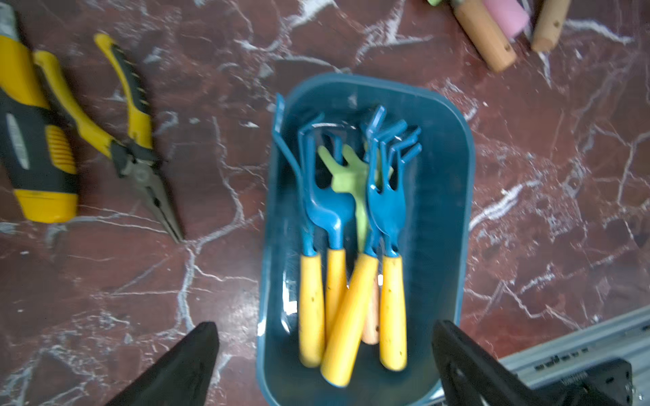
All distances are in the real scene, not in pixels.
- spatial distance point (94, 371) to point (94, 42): 26.2 cm
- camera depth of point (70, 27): 18.3 cm
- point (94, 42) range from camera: 18.6 cm
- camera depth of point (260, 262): 22.3 cm
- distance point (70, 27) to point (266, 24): 15.5 cm
